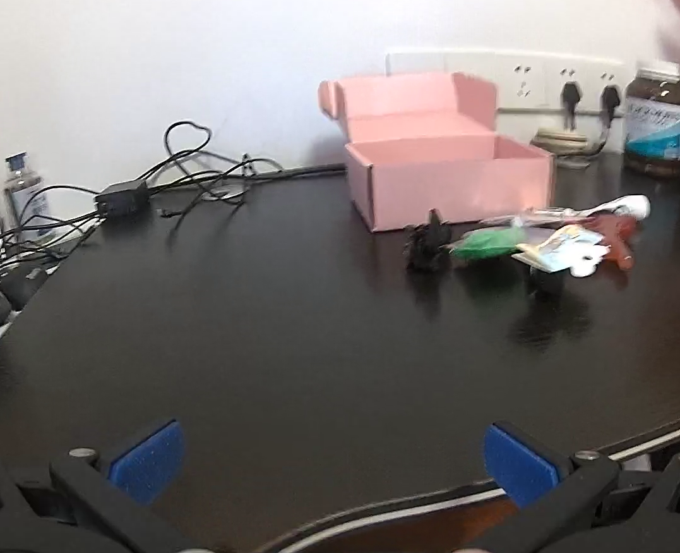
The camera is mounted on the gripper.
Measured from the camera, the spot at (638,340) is 22.9 cm away.
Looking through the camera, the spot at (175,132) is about 64.3 cm away.
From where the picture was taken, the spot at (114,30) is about 56.8 cm away.
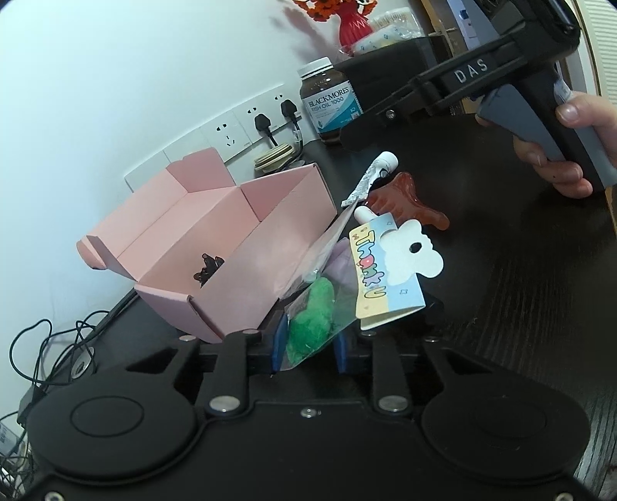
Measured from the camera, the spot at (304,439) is 4.9 cm away.
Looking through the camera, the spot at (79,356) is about 30.5 cm away.
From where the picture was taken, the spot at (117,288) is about 41.7 cm away.
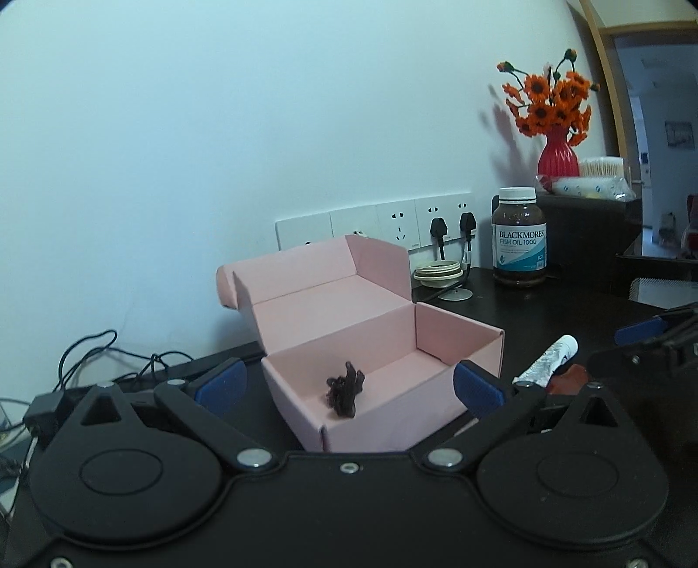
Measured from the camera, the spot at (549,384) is 23.5 cm away.
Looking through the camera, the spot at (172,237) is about 39.5 cm away.
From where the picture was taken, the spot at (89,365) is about 35.0 cm away.
